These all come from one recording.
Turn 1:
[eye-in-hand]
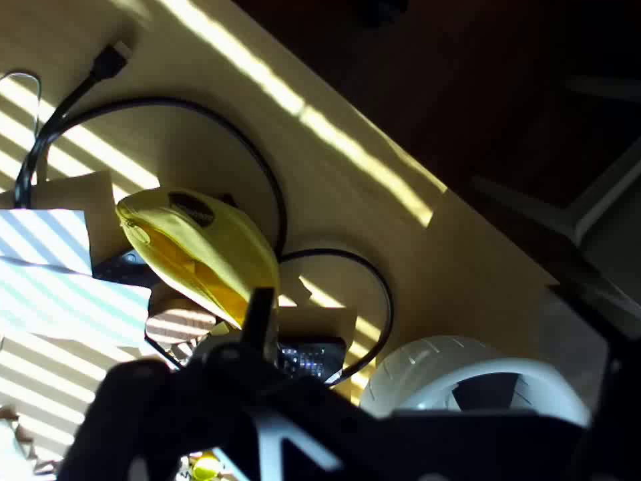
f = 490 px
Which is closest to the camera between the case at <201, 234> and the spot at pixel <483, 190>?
The case at <201, 234>
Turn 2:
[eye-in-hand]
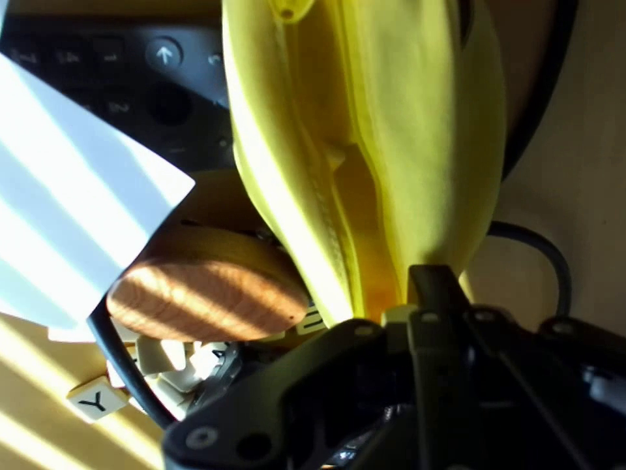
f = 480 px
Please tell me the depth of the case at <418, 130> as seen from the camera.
14.1 centimeters
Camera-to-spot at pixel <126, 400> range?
22.0 centimeters
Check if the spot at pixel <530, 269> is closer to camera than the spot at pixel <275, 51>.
No
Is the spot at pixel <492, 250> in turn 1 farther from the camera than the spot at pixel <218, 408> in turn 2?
Yes
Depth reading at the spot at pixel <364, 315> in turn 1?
58.3 centimeters
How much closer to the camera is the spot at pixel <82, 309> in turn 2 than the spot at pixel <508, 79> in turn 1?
115.5 centimeters
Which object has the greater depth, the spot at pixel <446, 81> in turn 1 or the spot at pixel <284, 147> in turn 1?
The spot at pixel <446, 81> in turn 1
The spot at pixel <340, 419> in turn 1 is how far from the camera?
8.6 centimeters
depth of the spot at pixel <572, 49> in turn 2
20.2 centimeters
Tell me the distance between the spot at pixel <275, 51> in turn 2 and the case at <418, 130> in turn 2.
4.7 centimeters
